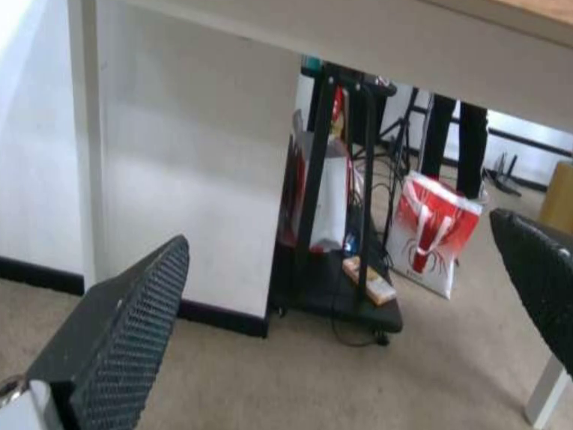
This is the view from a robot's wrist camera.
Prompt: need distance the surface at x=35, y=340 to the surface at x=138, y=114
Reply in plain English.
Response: Looks like 467 mm.

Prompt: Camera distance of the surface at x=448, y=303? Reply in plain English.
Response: Around 1361 mm.

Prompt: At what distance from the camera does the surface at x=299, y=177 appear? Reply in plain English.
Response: About 1138 mm.

